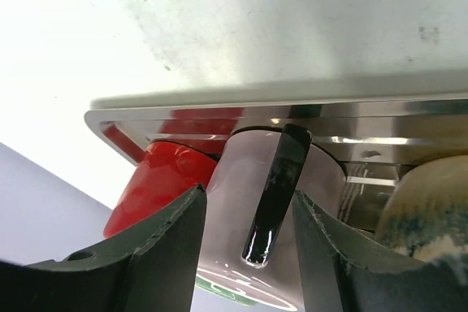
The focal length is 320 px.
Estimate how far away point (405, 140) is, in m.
0.160
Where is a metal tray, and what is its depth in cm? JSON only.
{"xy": [406, 110], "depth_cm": 14.2}
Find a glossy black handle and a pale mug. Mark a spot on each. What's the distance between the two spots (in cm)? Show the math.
Glossy black handle: pixel (272, 196), depth: about 15.5 cm
Pale mug: pixel (231, 175), depth: about 18.3 cm
Offset across the image: about 2.4 cm
Depth offset = 18.3 - 15.5 = 2.8 cm
Straight-line distance = sqrt(offset across the image^2 + depth offset^2) = sqrt(2.4^2 + 2.8^2) = 3.7 cm
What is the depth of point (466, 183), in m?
0.140
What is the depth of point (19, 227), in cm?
50.1
